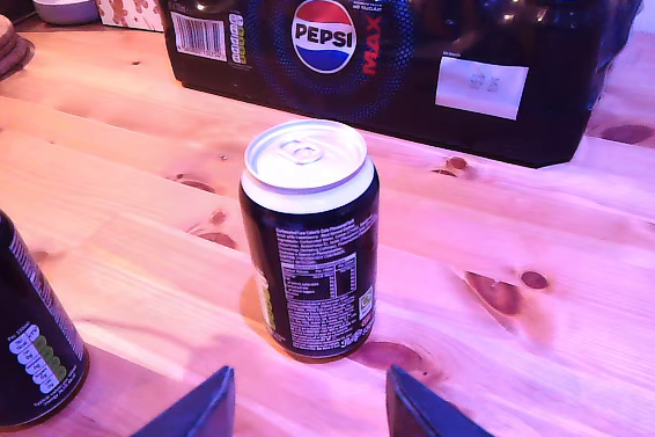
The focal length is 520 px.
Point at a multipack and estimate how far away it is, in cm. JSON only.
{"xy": [410, 63], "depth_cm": 39.5}
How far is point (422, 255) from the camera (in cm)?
34.0
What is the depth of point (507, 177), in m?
0.391
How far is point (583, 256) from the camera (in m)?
0.328
